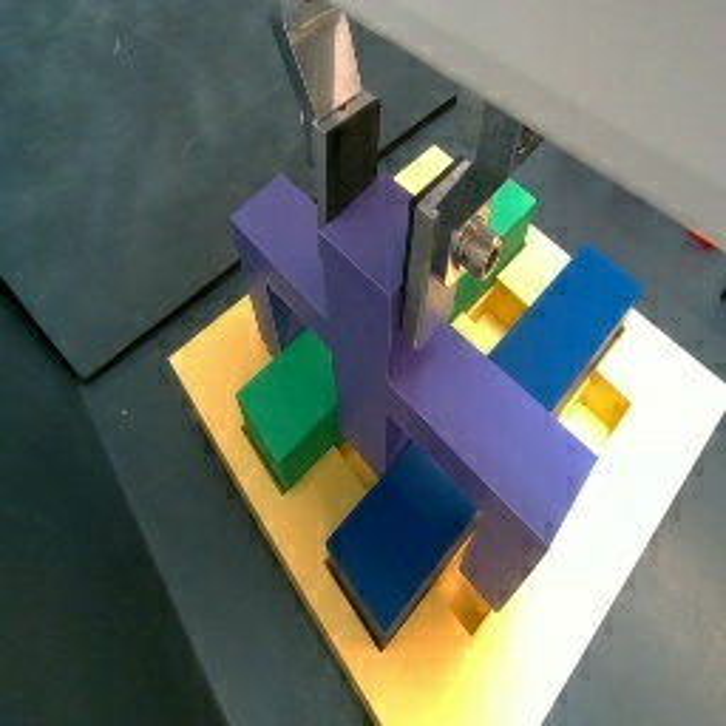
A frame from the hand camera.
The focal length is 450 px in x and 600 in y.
Would you say point 548,469 sits under 30cm away from the camera? (Y/N)
Y
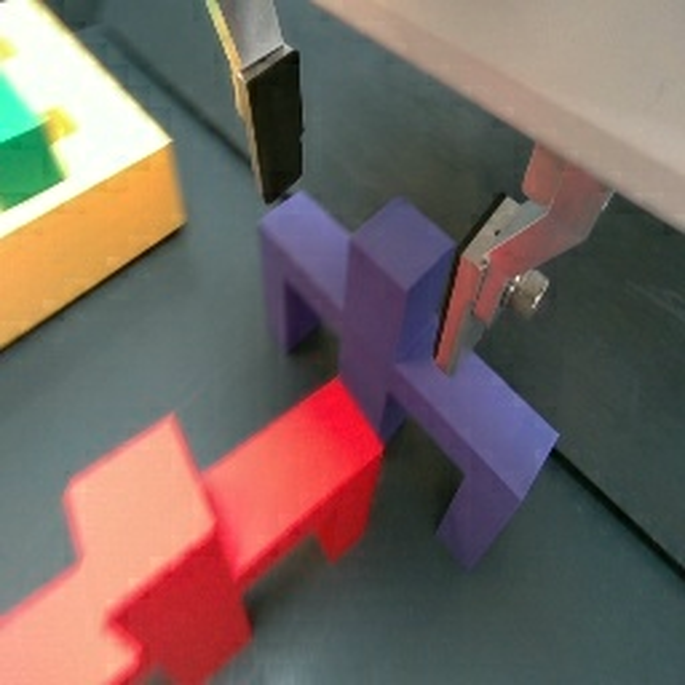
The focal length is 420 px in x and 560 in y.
Would you say point 268,111 sits under 10cm away from the camera? (Y/N)
N
